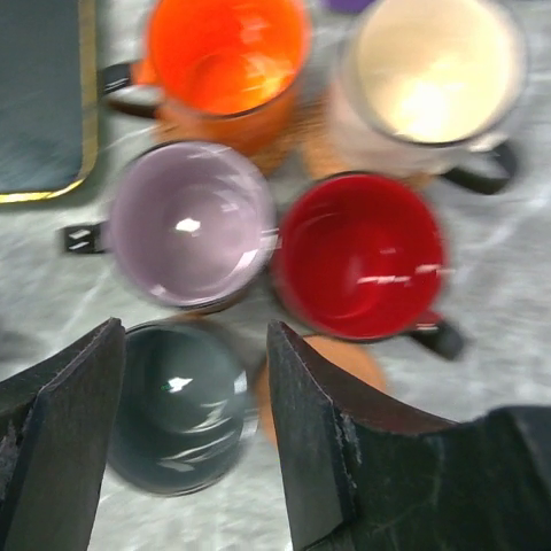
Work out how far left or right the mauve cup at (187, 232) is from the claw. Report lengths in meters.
0.012 meters left.
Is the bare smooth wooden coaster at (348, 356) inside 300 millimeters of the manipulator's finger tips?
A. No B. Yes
B. Yes
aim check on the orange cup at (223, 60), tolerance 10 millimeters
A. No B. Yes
A. No
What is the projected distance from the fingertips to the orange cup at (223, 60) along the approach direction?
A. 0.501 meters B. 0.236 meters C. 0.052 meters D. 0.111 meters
B. 0.236 meters
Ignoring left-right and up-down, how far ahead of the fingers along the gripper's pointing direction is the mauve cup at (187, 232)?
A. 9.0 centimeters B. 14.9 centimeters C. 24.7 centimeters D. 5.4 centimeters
B. 14.9 centimeters
